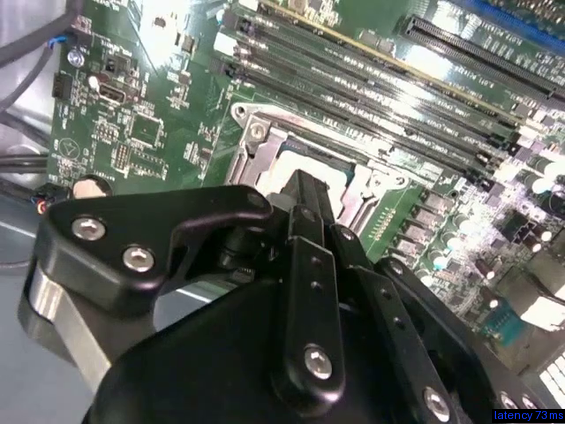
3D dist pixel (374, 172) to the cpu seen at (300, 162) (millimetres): 41
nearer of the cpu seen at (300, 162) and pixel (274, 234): pixel (274, 234)
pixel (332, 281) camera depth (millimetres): 88
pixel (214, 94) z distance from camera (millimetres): 183
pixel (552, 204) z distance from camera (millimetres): 185
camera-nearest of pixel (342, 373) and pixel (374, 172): pixel (342, 373)
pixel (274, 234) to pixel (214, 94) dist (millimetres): 104
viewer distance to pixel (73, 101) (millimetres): 190
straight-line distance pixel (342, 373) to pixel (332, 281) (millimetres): 27
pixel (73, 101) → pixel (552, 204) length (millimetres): 265
